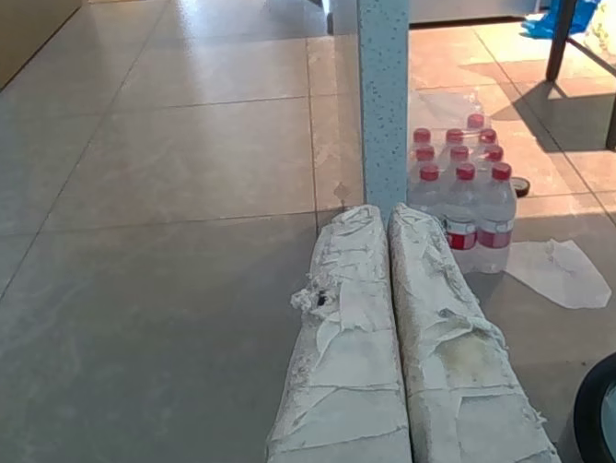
Checking: how far is the point at <206, 362> from my camera right now?
3.3ft

Checking: how far is the point at <196, 10> from my camera right now?
9.0ft

Checking: how far is the point at <132, 162> from my camera right now?
5.2ft

Checking: how far is the point at <185, 238> from my camera right now?
4.3ft

Checking: how far is the point at <583, 60> from my camera right now?
6.6ft

